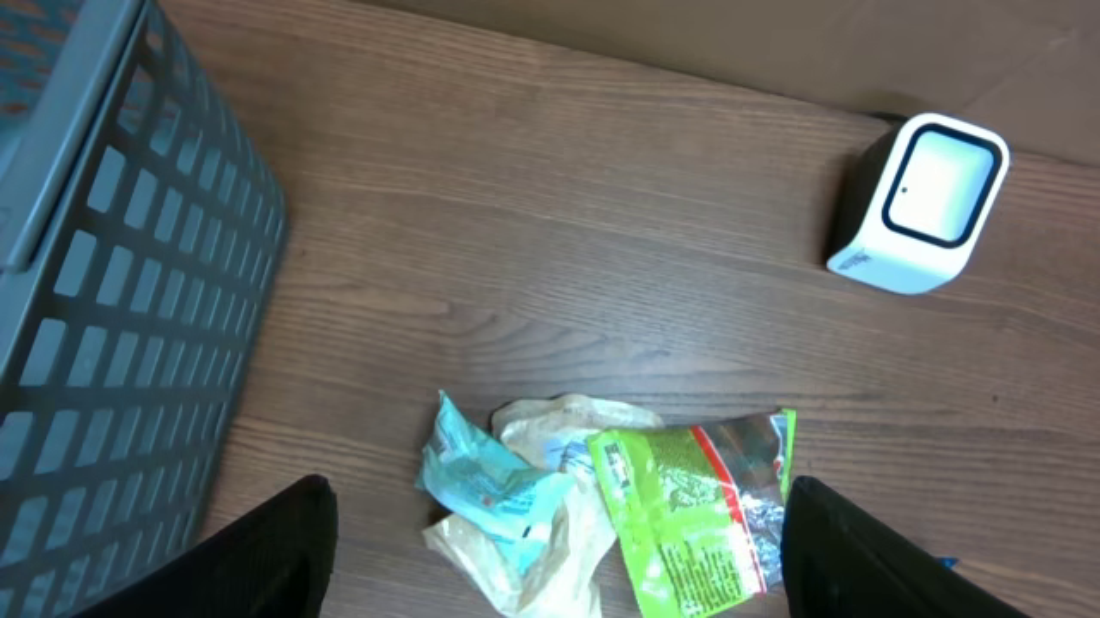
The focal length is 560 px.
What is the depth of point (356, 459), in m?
0.438
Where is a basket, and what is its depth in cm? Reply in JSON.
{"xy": [143, 208], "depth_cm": 25.1}
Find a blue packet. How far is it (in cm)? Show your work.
Location: (506, 495)
Edge pixels: (425, 446), (550, 528)
Size in pixels = sqrt((550 - 425)^2 + (528 - 446)^2) = 149 px
Physical size: about 10.5 cm
Distance from the camera = focal length * physical size / size in pixels = 560 * 10.5 / 149 = 39.5 cm
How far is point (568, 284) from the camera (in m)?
0.472
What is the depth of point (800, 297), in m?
0.484
